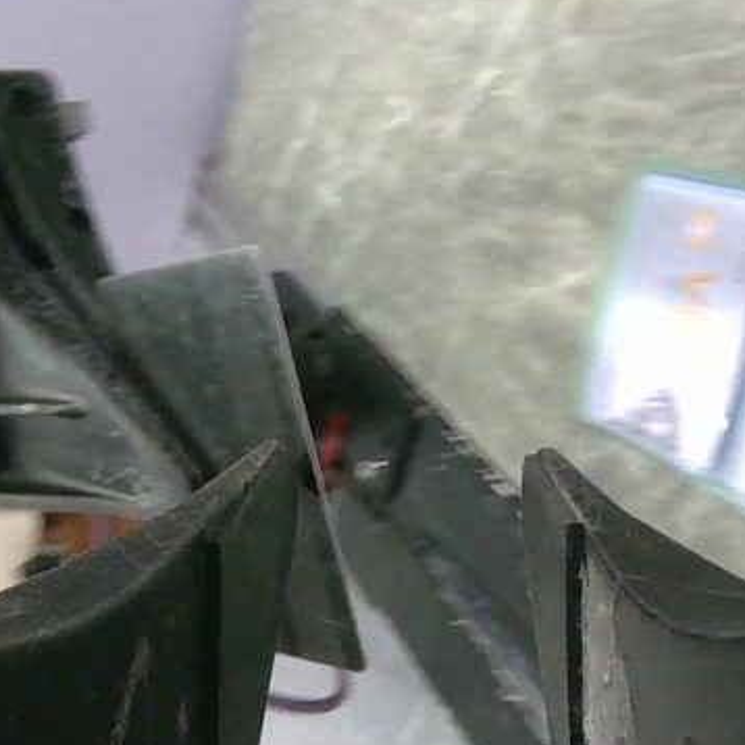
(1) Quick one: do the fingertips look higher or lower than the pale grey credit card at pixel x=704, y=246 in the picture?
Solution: lower
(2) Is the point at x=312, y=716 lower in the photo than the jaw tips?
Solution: yes
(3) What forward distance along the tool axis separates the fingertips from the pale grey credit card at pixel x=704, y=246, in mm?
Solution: 119 mm
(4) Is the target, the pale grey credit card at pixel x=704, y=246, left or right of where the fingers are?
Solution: right
